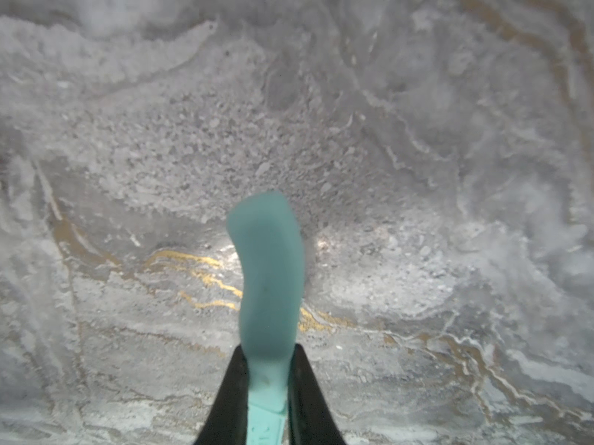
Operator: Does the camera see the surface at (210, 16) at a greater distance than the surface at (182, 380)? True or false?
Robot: false
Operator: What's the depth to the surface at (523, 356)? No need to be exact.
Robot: approx. 13 centimeters
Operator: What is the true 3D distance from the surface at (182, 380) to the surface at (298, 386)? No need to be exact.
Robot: approx. 10 centimeters
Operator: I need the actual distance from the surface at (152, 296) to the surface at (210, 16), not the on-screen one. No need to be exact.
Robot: approx. 10 centimeters
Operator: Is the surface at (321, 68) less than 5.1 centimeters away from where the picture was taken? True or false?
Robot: false
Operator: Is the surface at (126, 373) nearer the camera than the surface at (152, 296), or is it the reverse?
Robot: the surface at (152, 296)
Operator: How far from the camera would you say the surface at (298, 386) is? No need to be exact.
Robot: approx. 7 centimeters
